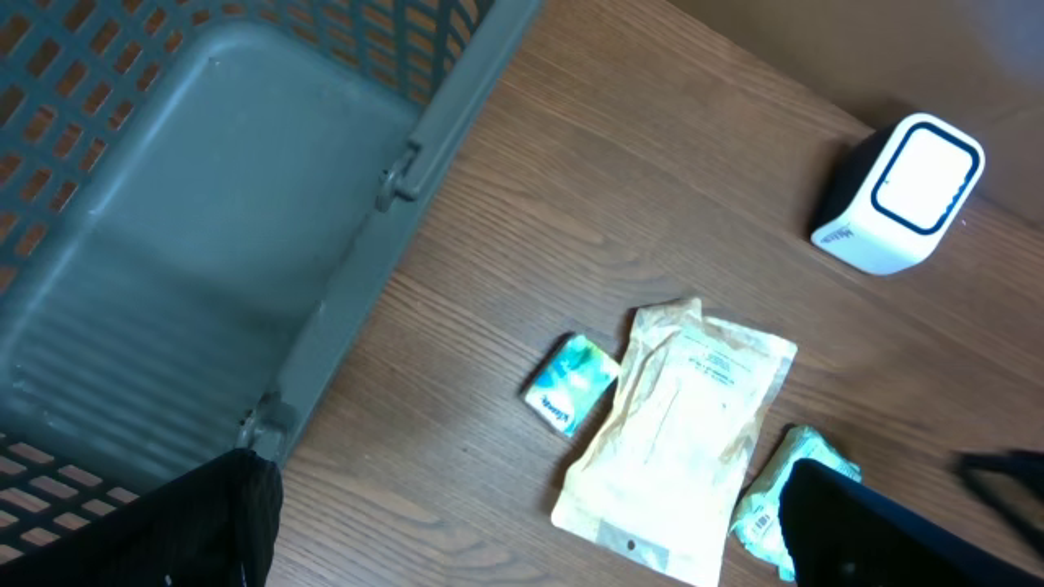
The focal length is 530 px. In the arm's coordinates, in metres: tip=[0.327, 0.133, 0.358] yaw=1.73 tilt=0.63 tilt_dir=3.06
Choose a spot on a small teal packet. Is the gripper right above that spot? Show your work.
Small teal packet: pixel (578, 374)
Where the gripper would land: (450, 398)
Error right in the image ≈ 0.104 m
Error up in the image ≈ 0.021 m
Image right, in the arm's axes = (cos(yaw), sin(yaw)) = (cos(1.73), sin(1.73)) = (-0.159, 0.987)
Image up, in the arm's axes = (-sin(yaw), cos(yaw)) = (-0.987, -0.159)
Move = error right * image right + error up * image up = 0.104 * (-0.159, 0.987) + 0.021 * (-0.987, -0.159) = (-0.037, 0.099) m
Target = tip + move = (0.327, 0.133) + (-0.037, 0.099) = (0.290, 0.232) m
Distance to move = sqrt((-0.037)^2 + 0.099^2) = 0.106 m
Lined up (within 0.02 m)? 0.106 >= 0.02, so no
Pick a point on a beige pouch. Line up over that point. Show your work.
Beige pouch: pixel (654, 480)
Where the gripper would land: (450, 398)
Error right in the image ≈ 0.168 m
Error up in the image ≈ -0.065 m
Image right, in the arm's axes = (cos(yaw), sin(yaw)) = (cos(1.73), sin(1.73)) = (-0.159, 0.987)
Image up, in the arm's axes = (-sin(yaw), cos(yaw)) = (-0.987, -0.159)
Move = error right * image right + error up * image up = 0.168 * (-0.159, 0.987) + (-0.065) * (-0.987, -0.159) = (0.037, 0.176) m
Target = tip + move = (0.327, 0.133) + (0.037, 0.176) = (0.364, 0.309) m
Distance to move = sqrt(0.037^2 + 0.176^2) = 0.180 m
Already lined up (within 0.02 m)? 0.180 >= 0.02, so no
